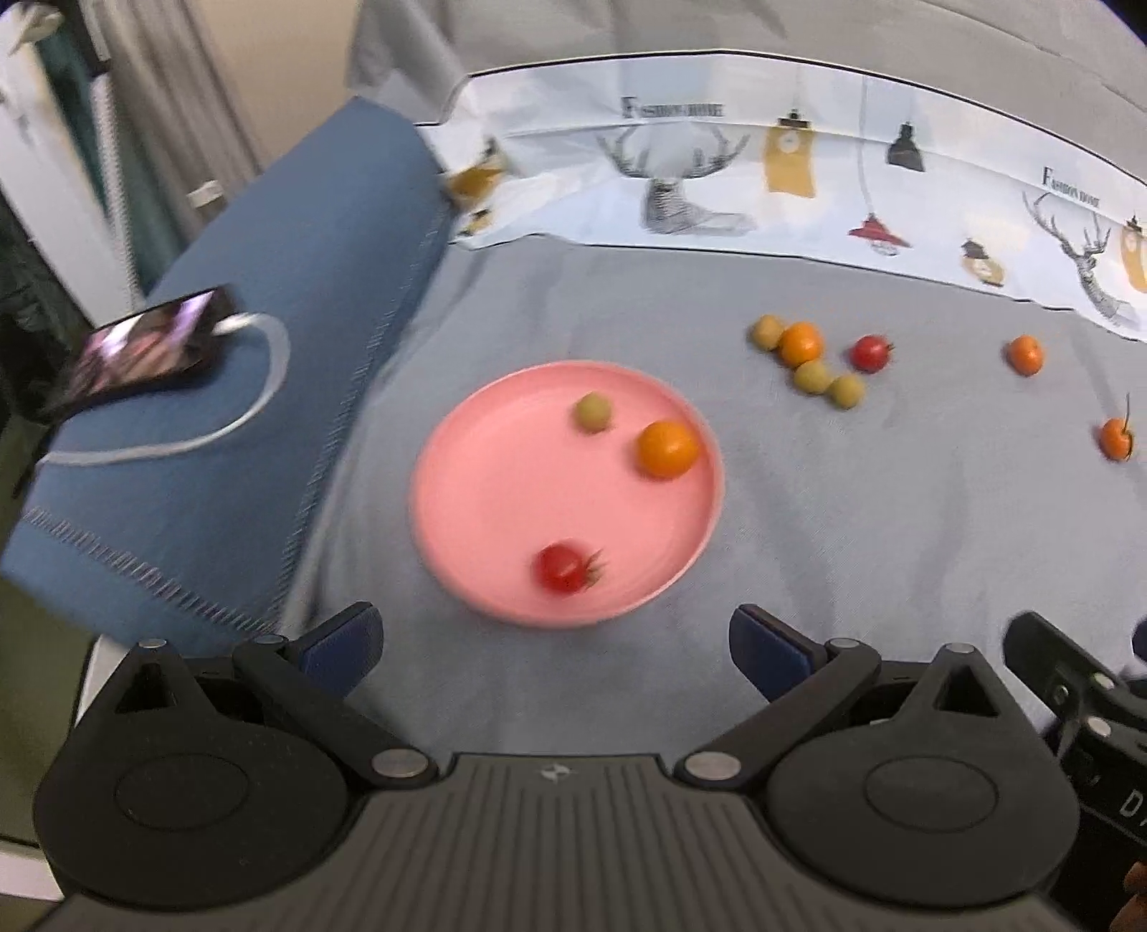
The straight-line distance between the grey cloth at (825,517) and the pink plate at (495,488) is 0.230 meters.
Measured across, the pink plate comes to 0.206 meters.
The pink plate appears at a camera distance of 0.371 meters.
